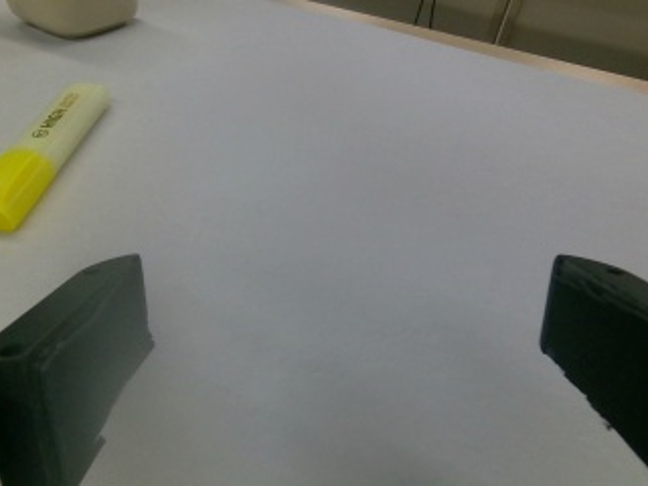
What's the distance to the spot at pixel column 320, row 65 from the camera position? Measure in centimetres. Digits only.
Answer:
32.9
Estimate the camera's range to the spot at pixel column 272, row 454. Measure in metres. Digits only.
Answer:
0.125
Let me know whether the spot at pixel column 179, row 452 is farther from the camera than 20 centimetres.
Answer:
No
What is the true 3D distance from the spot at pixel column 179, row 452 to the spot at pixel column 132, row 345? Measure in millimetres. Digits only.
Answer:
57
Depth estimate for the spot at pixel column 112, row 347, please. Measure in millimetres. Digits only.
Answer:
74
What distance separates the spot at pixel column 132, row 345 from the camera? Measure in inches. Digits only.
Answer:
3.2
